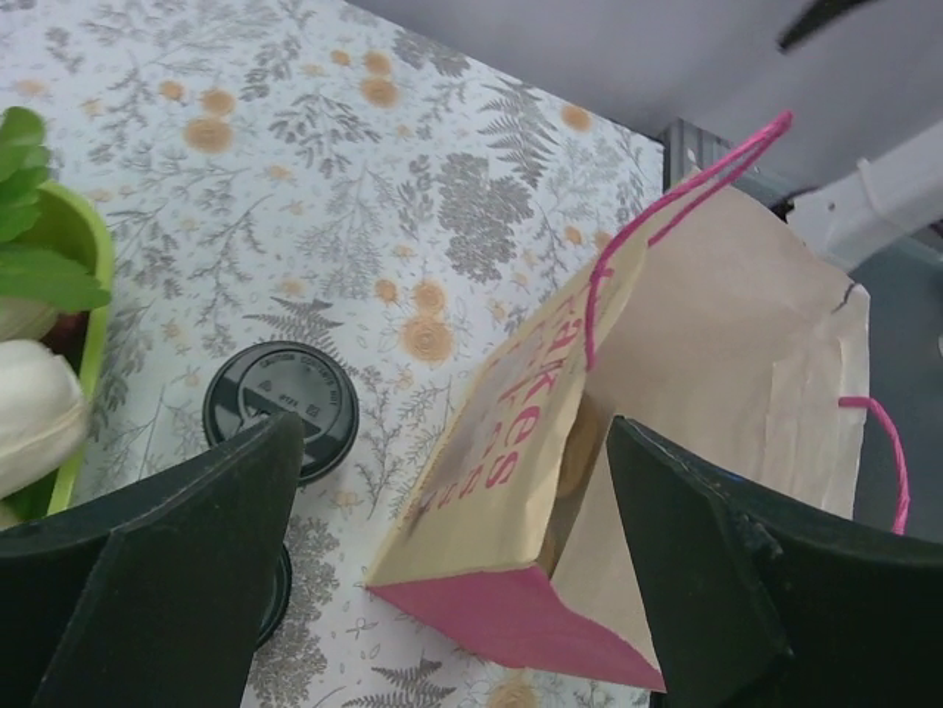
Question: Sideways distance, fingertips to the round black lid at (273, 376)? Tell me briefly.
Answer: Maybe 0.110 m left.

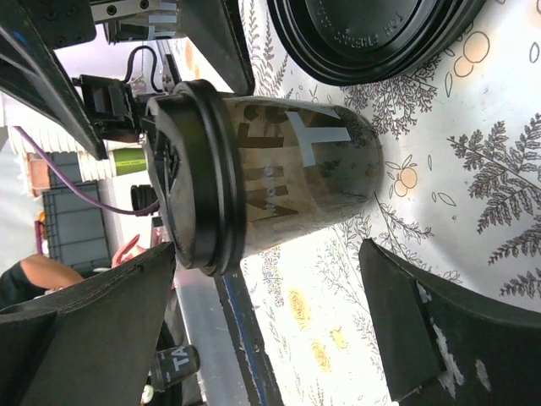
Question: Sideways distance, fingertips to the round black lid at (205, 199)? Tell me briefly.
Answer: Maybe 0.022 m left.

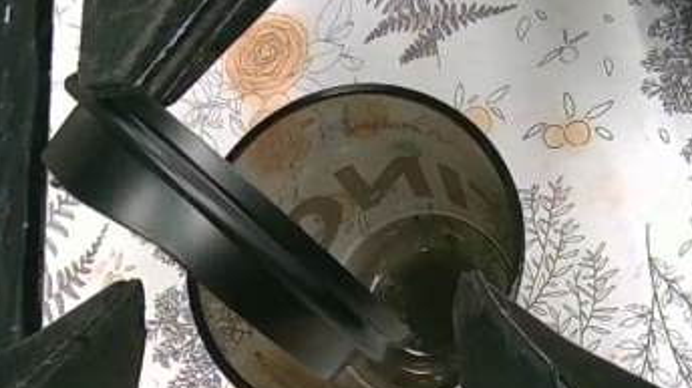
Question: Sideways distance, fingertips to the small dark disposable coffee cup at (379, 169)? Tell me briefly.
Answer: Maybe 0.023 m right.

